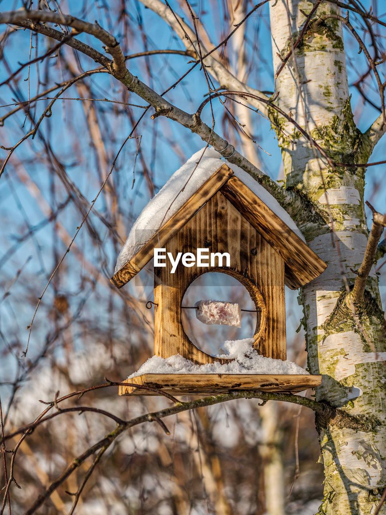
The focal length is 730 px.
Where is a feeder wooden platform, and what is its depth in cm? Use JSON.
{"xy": [218, 383], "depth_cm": 76.1}
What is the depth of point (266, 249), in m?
0.87
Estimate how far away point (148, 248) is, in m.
0.81
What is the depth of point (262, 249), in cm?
87.0
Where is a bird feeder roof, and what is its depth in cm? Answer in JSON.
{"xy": [195, 196], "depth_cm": 82.3}
